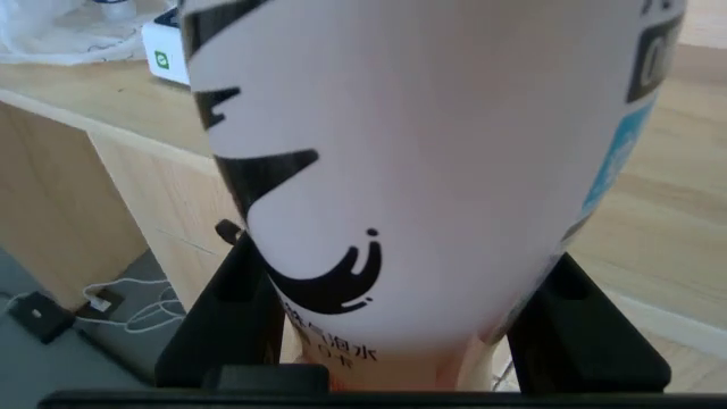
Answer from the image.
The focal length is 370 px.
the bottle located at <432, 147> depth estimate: 0.050m.
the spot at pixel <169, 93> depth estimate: 0.395m.
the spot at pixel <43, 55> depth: 0.408m.
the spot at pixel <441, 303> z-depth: 0.066m.
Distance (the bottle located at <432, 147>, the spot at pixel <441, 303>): 0.030m.
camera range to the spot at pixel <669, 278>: 0.237m.
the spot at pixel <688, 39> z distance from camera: 0.489m.
